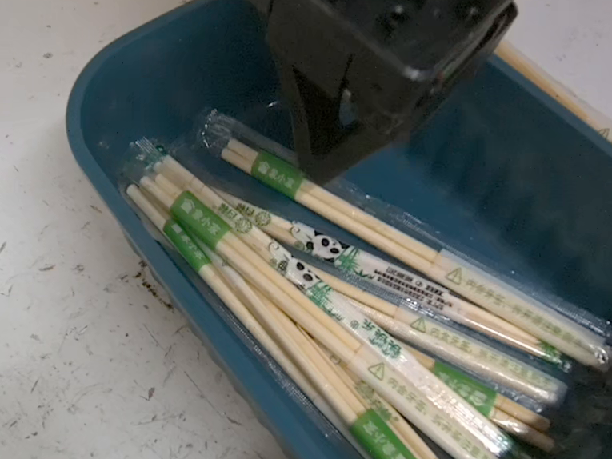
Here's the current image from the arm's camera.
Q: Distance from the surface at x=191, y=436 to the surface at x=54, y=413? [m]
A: Approx. 0.06 meters
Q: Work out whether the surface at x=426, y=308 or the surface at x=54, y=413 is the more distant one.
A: The surface at x=426, y=308
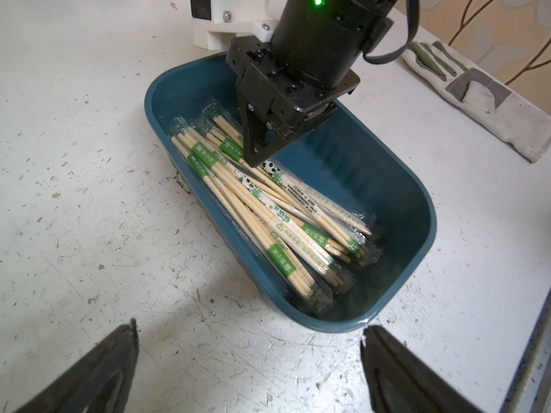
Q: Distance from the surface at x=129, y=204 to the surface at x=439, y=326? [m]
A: Approx. 0.30 meters
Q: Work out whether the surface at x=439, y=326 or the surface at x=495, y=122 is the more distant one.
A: The surface at x=495, y=122
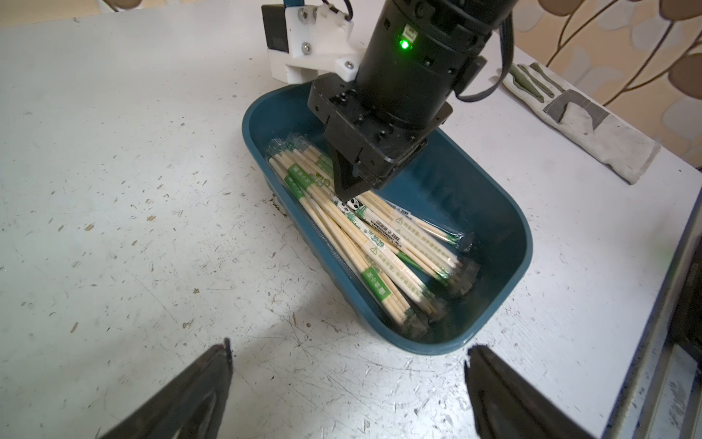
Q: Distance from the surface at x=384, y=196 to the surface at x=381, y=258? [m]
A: Approx. 0.08 meters
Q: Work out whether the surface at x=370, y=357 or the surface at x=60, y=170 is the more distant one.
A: The surface at x=60, y=170
